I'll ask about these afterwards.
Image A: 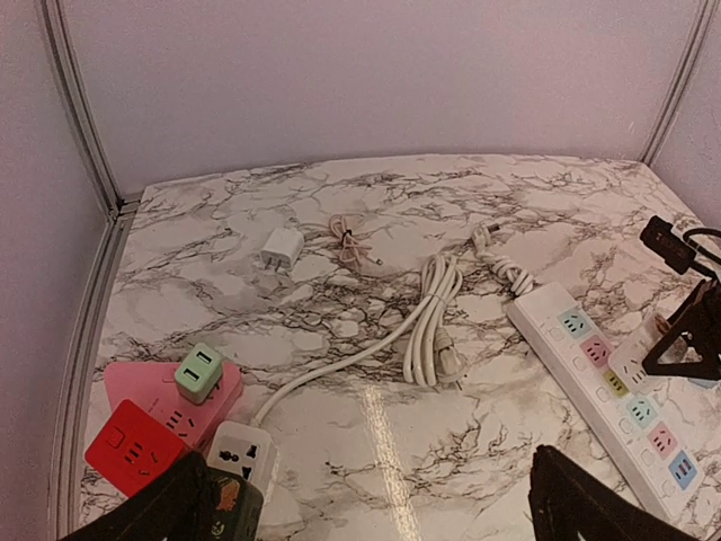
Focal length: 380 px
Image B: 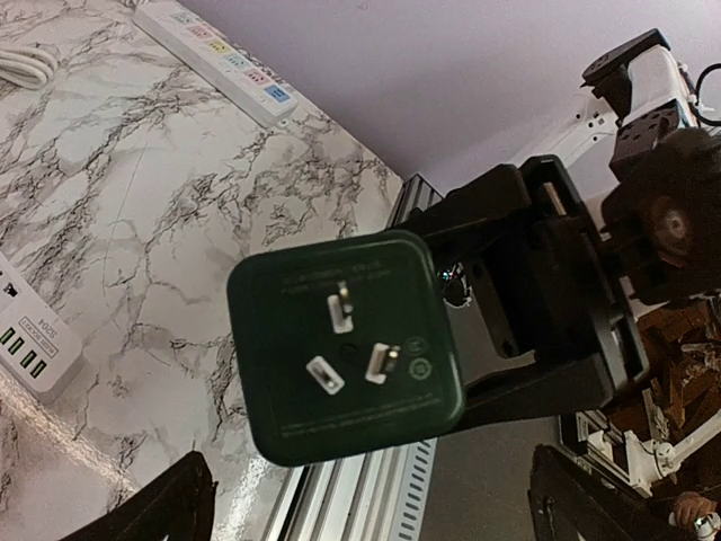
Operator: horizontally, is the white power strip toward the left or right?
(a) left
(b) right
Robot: a
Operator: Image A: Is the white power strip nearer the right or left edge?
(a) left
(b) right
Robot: b
